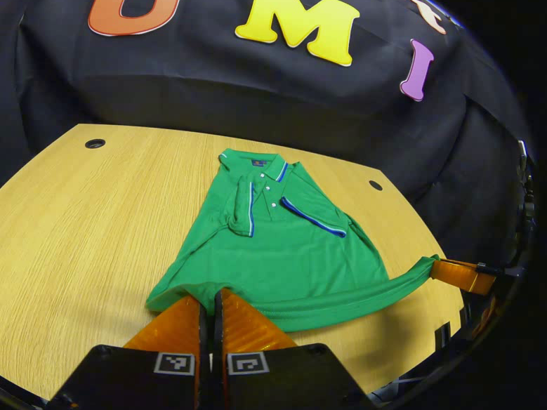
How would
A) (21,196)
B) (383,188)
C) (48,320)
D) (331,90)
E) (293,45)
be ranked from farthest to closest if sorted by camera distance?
(383,188) > (331,90) > (293,45) > (21,196) > (48,320)

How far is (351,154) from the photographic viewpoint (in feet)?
2.459

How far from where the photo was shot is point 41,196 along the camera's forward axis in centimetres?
23.4

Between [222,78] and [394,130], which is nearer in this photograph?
[222,78]

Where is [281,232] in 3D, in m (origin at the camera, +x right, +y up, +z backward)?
(0.015, -0.050, -0.368)

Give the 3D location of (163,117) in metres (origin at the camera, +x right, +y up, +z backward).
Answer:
(-0.293, 0.283, -0.527)

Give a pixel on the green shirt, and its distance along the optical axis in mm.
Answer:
(280, 254), 330 mm

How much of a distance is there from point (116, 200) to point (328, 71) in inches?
25.14

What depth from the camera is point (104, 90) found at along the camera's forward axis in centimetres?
40.5

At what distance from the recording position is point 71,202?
0.845 ft

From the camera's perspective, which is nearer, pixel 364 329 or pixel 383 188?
pixel 364 329

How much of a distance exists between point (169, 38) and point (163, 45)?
0.028 metres

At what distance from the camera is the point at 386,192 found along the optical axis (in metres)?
0.668

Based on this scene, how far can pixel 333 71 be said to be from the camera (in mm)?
520

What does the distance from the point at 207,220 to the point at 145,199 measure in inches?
4.65

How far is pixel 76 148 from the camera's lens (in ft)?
1.194

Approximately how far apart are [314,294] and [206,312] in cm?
21.8

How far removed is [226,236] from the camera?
1.051ft

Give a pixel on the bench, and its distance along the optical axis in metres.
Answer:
(58, 240), 0.203 metres
